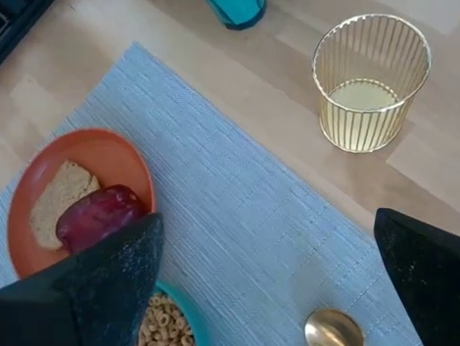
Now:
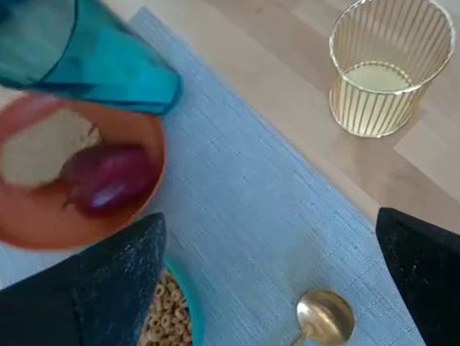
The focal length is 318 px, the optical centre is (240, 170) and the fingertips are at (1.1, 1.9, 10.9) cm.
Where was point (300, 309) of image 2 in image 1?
[308, 330]
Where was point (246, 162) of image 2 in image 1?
[242, 185]
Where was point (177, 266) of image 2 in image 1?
[180, 293]
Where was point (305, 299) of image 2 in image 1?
[312, 320]
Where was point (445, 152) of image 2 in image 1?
[439, 161]
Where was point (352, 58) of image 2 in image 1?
[338, 77]
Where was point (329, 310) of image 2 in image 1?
[336, 329]
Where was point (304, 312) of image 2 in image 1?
[313, 333]
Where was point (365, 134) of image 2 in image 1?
[357, 150]
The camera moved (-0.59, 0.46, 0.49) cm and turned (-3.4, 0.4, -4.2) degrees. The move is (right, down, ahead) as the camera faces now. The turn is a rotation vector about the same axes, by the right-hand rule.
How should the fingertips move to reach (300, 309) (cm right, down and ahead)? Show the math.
In image 1: (308, 330)
Lens distortion: small
With the camera's turn undone = (308, 330) rotated by (3.4, -0.4, 4.2) degrees = (293, 311)
Shift in x = 293 - 300 = -7 px, too small to triangulate
Estimated depth ≈ 27.8 cm
Right of the camera = (x - centre x) · depth / focal length = (300 - 240) · 27.8 / 318 = 5.2 cm
Down from the camera = (y - centre y) · depth / focal length = (309 - 170) · 27.8 / 318 = 12.2 cm
Offset = (right, down, depth) - fingertips = (5.2, 12.2, 27.8) - (1.1, 1.9, 10.9) = (4.1, 10.3, 16.9) cm
Is that point where the fingertips would close? no
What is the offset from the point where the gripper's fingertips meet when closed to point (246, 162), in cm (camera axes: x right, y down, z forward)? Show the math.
In image 1: (242, 185)
Lens distortion: small
With the camera's turn undone = (242, 185) rotated by (3.4, -0.4, 4.2) degrees = (239, 166)
Shift in x = 239 - 246 = -7 px, too small to triangulate
Estimated depth ≈ 33.1 cm
Right of the camera = (x - centre x) · depth / focal length = (246 - 240) · 33.1 / 318 = 0.6 cm
Down from the camera = (y - centre y) · depth / focal length = (162 - 170) · 33.1 / 318 = -0.8 cm
Offset = (right, down, depth) - fingertips = (0.6, -0.8, 33.1) - (1.1, 1.9, 10.9) = (-0.5, -2.7, 22.2) cm
Is that point where the fingertips would close? no
